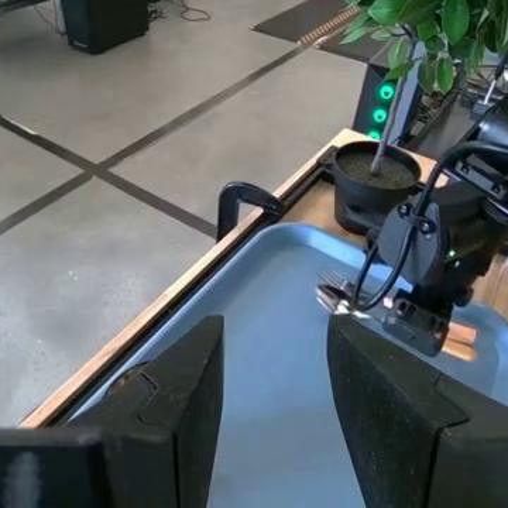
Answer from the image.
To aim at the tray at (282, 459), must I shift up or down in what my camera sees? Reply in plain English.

Down, in its own frame.

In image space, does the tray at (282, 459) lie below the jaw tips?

Yes.

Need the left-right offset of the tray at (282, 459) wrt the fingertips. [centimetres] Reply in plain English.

My estimate is 3.0 cm to the right.

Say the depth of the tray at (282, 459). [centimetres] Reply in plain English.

Roughly 43.6 cm from the viewpoint.

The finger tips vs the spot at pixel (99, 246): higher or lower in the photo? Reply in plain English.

The finger tips are lower in the photo.

